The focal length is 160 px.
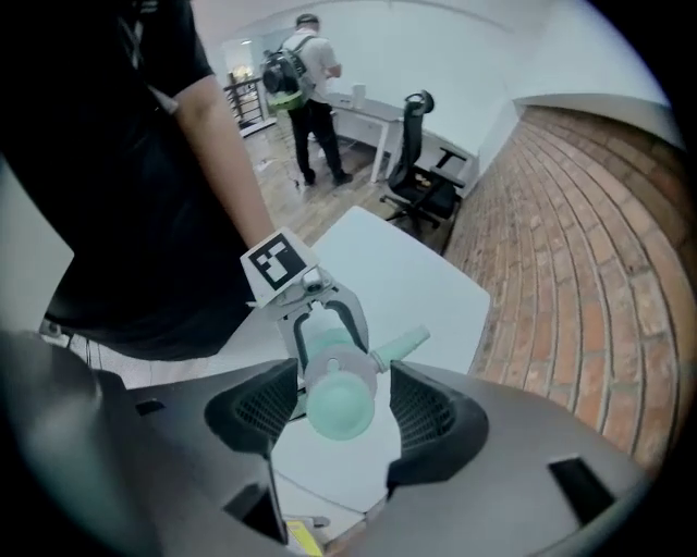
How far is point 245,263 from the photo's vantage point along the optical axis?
0.170 meters

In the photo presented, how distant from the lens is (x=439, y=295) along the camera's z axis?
46.7 centimetres

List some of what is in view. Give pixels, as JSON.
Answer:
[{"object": "person", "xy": [317, 57]}, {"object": "knob", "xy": [340, 405]}]

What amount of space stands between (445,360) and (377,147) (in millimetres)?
2792

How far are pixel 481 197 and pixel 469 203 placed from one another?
27.9cm

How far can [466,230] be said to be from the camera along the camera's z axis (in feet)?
3.609

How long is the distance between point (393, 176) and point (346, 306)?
1.356 m

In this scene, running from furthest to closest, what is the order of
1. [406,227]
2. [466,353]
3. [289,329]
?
[406,227]
[466,353]
[289,329]

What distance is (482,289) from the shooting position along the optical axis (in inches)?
19.15

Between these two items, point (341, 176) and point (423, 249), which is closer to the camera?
point (423, 249)

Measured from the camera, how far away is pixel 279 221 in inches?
60.27

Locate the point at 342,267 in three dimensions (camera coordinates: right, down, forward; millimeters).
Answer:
(-6, -48, 481)

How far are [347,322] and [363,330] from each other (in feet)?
0.091

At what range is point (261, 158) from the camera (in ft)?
6.513

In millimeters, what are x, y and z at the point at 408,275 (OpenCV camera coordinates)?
(198, -23, 485)

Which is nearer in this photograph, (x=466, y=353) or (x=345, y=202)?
(x=466, y=353)

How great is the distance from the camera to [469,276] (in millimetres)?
711

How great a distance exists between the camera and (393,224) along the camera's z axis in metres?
1.526
